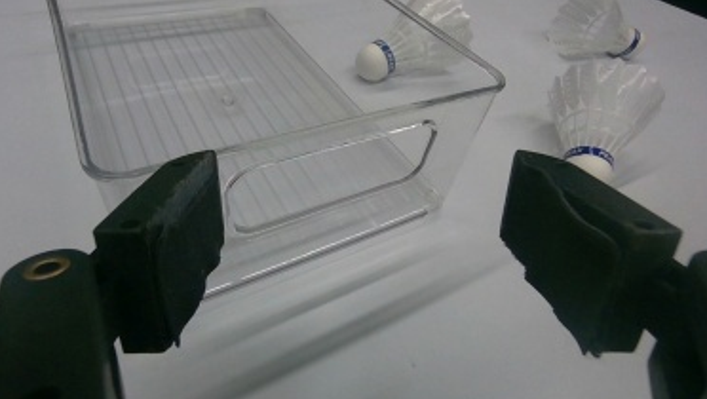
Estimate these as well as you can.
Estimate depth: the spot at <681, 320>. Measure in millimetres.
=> 68 mm
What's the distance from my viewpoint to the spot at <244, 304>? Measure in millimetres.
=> 168 mm
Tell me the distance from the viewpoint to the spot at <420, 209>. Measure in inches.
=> 8.5 in
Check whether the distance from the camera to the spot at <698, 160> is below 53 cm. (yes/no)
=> yes
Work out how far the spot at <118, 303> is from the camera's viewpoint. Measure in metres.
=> 0.068 m
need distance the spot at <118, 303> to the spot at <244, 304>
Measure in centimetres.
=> 10.3 cm
